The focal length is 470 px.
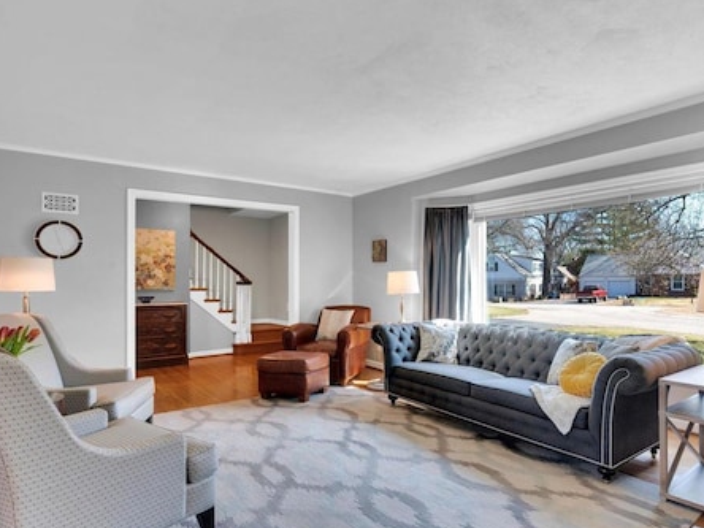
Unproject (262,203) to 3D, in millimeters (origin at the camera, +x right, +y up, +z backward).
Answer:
(-1129, 765, -6229)

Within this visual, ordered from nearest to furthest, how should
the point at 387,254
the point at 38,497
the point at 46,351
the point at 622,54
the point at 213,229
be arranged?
the point at 38,497 → the point at 622,54 → the point at 46,351 → the point at 387,254 → the point at 213,229

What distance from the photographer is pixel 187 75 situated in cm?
304

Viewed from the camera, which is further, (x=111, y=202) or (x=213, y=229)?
(x=213, y=229)

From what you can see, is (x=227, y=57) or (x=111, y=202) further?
(x=111, y=202)

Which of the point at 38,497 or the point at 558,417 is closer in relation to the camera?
the point at 38,497

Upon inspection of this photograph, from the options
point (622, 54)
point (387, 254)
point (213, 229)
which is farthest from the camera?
point (213, 229)

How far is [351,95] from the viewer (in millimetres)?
3308

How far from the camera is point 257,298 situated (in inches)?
381

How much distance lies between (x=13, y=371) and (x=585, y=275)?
14.7 ft

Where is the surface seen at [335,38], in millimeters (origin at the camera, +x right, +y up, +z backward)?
(-78, 1173, -2533)

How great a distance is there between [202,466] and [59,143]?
375cm

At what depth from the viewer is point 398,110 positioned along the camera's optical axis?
355 cm

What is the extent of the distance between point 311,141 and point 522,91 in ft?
6.44

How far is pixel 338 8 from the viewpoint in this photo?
88.9 inches

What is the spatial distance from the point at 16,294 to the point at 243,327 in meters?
3.59

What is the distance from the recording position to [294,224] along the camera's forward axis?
6.46 meters

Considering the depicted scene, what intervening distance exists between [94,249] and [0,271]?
1.26m

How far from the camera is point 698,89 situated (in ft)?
9.92

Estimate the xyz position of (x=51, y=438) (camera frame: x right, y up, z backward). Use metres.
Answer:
(-1.07, -0.63, -1.76)

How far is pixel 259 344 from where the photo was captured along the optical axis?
7951 millimetres

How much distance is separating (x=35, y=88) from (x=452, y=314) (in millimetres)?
4345

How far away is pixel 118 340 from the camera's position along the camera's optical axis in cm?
520
